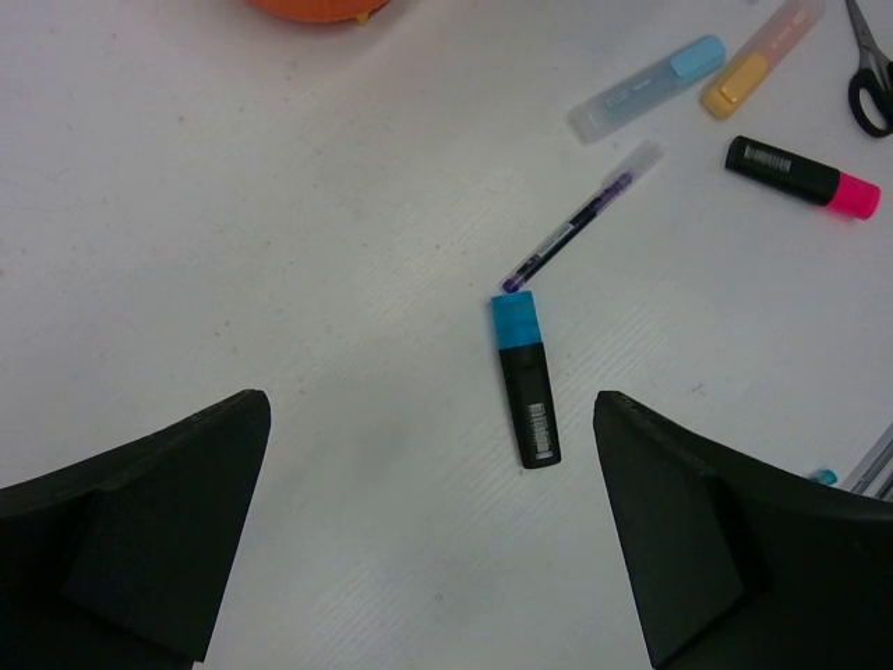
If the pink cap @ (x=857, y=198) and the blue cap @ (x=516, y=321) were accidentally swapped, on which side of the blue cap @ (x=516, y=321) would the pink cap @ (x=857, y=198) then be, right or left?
Left
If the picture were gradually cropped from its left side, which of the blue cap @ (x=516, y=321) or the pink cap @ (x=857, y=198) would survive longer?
The pink cap
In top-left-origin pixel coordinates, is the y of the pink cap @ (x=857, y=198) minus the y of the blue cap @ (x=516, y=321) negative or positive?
Negative
